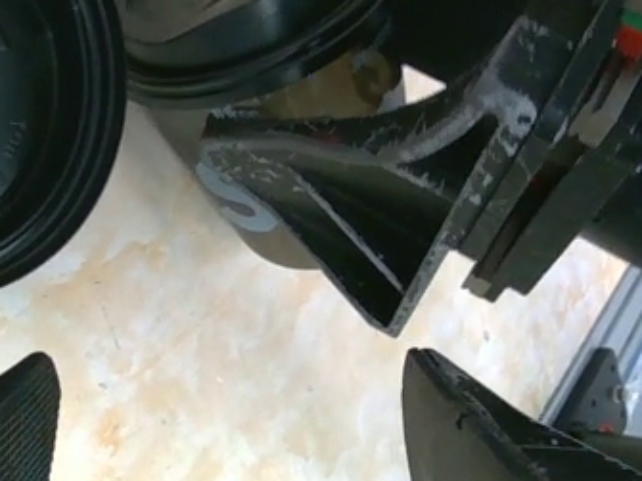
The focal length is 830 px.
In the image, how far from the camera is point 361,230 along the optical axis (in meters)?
0.22

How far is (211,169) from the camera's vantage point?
254 millimetres

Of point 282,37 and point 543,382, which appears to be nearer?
point 282,37

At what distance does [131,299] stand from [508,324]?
0.29 meters

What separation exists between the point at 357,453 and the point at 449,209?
8.23 inches

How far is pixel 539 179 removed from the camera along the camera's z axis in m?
0.19

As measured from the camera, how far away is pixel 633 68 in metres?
0.16

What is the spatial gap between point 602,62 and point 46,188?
0.12 meters

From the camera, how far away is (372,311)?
23.0 centimetres

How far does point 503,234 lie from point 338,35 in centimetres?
6.6

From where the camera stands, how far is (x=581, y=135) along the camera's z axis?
16.4 cm

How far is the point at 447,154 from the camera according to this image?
0.18 metres

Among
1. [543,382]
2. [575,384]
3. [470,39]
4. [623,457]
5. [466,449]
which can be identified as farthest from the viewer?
[575,384]

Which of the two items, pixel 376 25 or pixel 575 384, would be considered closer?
pixel 376 25

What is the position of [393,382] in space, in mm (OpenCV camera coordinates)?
(33, 68, 398)

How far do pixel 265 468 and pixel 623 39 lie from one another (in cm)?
22.1

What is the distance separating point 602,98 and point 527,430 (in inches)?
3.11

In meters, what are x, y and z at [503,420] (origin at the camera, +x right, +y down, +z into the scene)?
(0.023, 0.023, 0.109)

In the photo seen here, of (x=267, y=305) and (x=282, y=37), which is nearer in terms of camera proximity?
(x=282, y=37)

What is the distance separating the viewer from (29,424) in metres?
0.12

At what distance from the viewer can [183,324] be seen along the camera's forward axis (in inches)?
11.42

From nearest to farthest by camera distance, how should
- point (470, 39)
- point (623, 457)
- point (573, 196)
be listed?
1. point (573, 196)
2. point (470, 39)
3. point (623, 457)

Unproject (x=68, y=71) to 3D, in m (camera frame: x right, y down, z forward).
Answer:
(-0.060, -0.040, 0.191)
